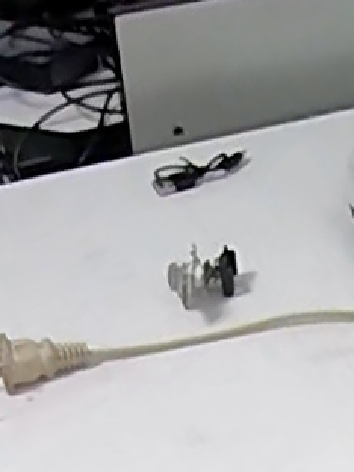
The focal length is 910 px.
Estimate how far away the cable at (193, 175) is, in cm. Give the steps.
Edge pixels: (153, 187), (244, 150)
Real size: about 6.6 cm
Size in pixels = sqrt((244 - 153)^2 + (187 - 150)^2) = 98 px
Distance = focal length * real size / size in pixels = 910 * 6.6 / 98 = 61.3 cm
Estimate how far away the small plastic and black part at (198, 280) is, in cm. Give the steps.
Edge pixels: (166, 273), (237, 273)
Real size: about 3.8 cm
Size in pixels = 237 - 166 = 71 px
Distance = focal length * real size / size in pixels = 910 * 3.8 / 71 = 48.7 cm
